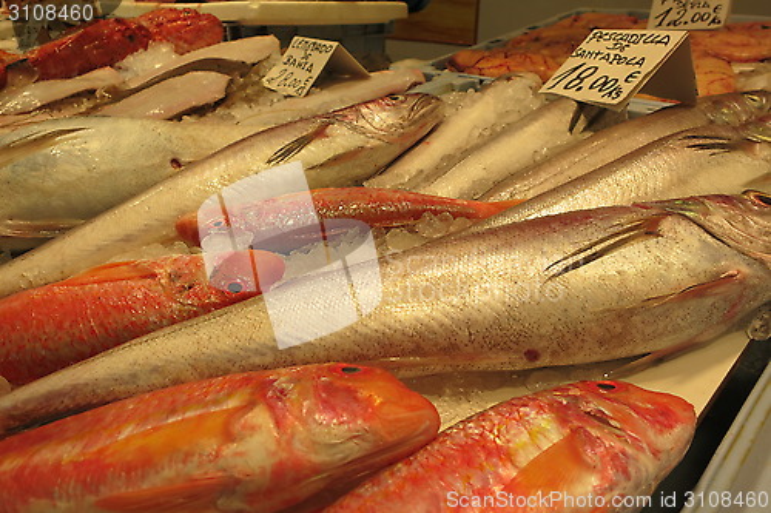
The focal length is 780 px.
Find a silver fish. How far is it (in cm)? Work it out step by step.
Pixel: (463, 131)
Opposite edges: (375, 187), (537, 79)
Size in pixels = sqrt((537 - 375)^2 + (187 - 79)^2) = 195 px
True size ≈ 14.8 cm
Distance from the camera = focal length * true size / size in pixels = 780 * 14.8 / 195 = 59.2 cm
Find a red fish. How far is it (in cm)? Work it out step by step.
Pixel: (540, 455)
Opposite edges: (324, 510), (694, 424)
Size in pixels = sqrt((694 - 324)^2 + (510 - 424)^2) = 380 px
True size ≈ 14.9 cm
Distance from the camera = focal length * true size / size in pixels = 780 * 14.9 / 380 = 30.6 cm
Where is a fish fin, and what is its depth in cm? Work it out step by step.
Pixel: (170, 496)
Opposite edges: (96, 506), (236, 484)
Size in pixels = sqrt((236 - 96)^2 + (506 - 484)^2) = 142 px
True size ≈ 5.3 cm
Distance from the camera = focal length * true size / size in pixels = 780 * 5.3 / 142 = 29.1 cm
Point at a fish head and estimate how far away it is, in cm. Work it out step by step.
Pixel: (364, 418)
Opposite edges: (303, 409), (438, 429)
Size in pixels = sqrt((438 - 303)^2 + (429 - 409)^2) = 136 px
True size ≈ 5.3 cm
Distance from the camera = focal length * true size / size in pixels = 780 * 5.3 / 136 = 30.4 cm
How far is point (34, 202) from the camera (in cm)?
50.7
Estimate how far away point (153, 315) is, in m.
0.39
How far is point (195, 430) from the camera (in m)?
0.30
